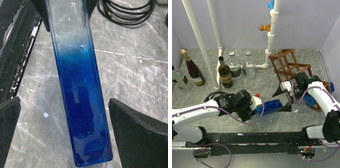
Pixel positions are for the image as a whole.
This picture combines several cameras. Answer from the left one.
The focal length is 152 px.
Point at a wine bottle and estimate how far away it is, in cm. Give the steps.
Position in the image: (81, 94)
Edges: (60, 84), (99, 76)
Size in the image = √((99 − 60)² + (84 − 76)²) = 40 px
Actual size ≈ 5.8 cm
Depth = focal length × actual size / size in the image = 152 × 5.8 / 40 = 22.0 cm
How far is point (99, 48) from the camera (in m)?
0.361
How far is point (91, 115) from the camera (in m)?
0.217
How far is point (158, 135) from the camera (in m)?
0.065
